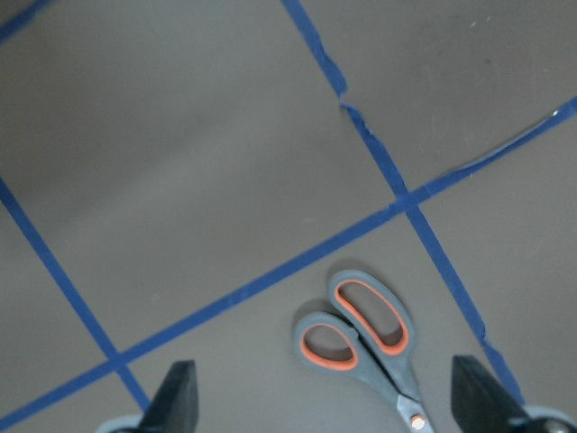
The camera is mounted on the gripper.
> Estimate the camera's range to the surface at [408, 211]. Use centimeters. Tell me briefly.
Roughly 28.3cm.
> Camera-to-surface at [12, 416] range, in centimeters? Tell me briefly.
Depth: 32.1cm.
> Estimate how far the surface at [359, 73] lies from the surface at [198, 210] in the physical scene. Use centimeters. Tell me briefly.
It's about 14.1cm.
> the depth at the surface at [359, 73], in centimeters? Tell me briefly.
The surface at [359, 73] sits about 27.2cm away.
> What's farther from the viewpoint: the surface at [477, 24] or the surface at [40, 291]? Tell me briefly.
The surface at [40, 291] is more distant.
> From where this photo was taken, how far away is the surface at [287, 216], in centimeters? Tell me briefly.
Maybe 28.8cm.
